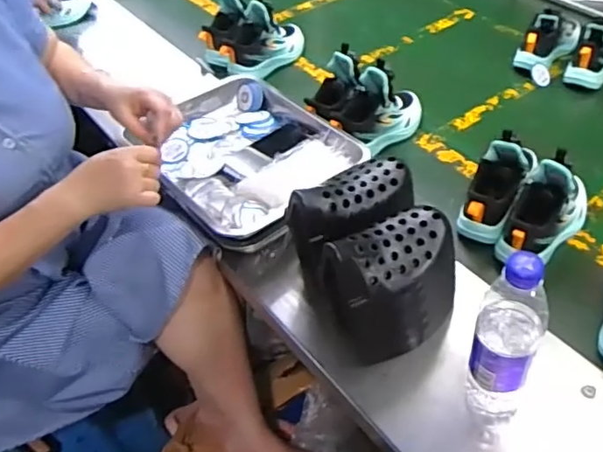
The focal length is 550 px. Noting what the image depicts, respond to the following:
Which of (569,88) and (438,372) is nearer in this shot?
(438,372)

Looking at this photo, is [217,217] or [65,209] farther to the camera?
[217,217]

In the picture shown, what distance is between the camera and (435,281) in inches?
24.58

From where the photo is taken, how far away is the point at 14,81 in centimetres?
72.1

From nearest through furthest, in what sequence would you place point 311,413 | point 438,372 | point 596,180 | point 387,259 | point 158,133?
1. point 387,259
2. point 438,372
3. point 158,133
4. point 596,180
5. point 311,413

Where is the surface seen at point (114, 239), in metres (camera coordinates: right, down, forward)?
(-0.246, 0.018, 0.794)

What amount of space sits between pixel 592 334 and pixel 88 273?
26.92 inches

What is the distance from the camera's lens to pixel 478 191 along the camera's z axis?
0.76 metres

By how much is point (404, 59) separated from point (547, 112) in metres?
0.33

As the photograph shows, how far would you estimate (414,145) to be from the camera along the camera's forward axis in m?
0.94

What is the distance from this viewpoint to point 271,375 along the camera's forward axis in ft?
4.10

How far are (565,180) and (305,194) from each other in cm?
34.4

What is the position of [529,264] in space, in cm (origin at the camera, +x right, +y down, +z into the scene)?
(18.6, 3.2, 42.4)

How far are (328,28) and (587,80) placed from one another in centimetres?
59.2

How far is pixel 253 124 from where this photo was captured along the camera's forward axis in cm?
95.6

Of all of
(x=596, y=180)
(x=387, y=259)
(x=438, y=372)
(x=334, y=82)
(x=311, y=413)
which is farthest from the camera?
(x=311, y=413)

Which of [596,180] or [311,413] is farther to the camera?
[311,413]

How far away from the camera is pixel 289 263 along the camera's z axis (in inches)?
29.71

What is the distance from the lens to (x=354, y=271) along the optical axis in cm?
55.7

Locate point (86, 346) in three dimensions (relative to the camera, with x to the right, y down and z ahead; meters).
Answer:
(-0.303, 0.175, 0.856)

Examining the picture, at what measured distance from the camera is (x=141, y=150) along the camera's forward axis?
2.294 feet

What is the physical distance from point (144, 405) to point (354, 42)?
2.942 feet

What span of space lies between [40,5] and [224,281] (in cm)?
90.2
